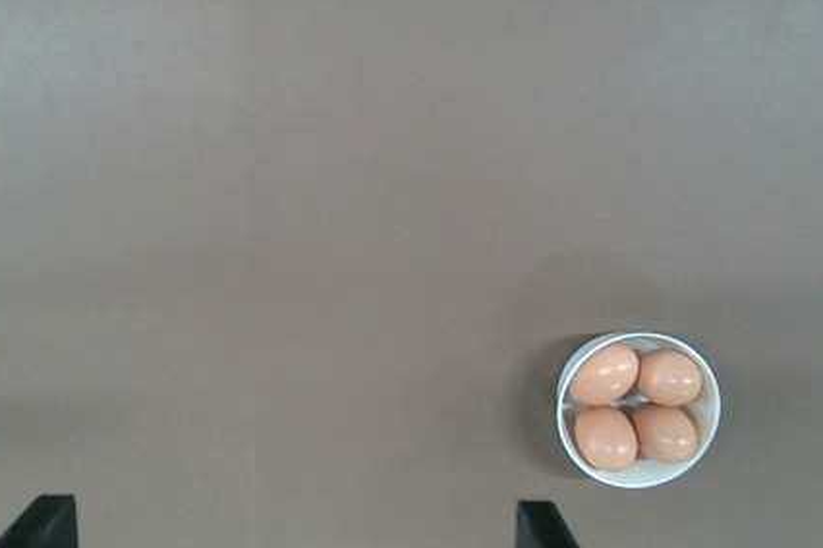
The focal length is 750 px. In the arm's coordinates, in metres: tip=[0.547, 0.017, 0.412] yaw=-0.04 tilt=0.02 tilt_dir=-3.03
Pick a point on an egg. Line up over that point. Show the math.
Egg: at (603, 377)
Spot straight below the gripper: (345, 257)
Gap right in the image ≈ 0.188 m
Gap up in the image ≈ -0.085 m
Image right, in the arm's axes = (cos(yaw), sin(yaw)) = (cos(-0.04), sin(-0.04)) = (0.999, -0.040)
Image up, in the arm's axes = (-sin(yaw), cos(yaw)) = (0.040, 0.999)
Move = gap right × image right + gap up × image up = 0.188 × (0.999, -0.040) + (-0.085) × (0.040, 0.999) = (0.184, -0.092) m
Target = tip + move = (0.547, 0.017) + (0.184, -0.092) = (0.731, -0.075) m
Distance to move = √(0.184² + (-0.092)²) = 0.206 m
Lined up to begin with (within 0.02 m)? 0.206 ≥ 0.02, so no
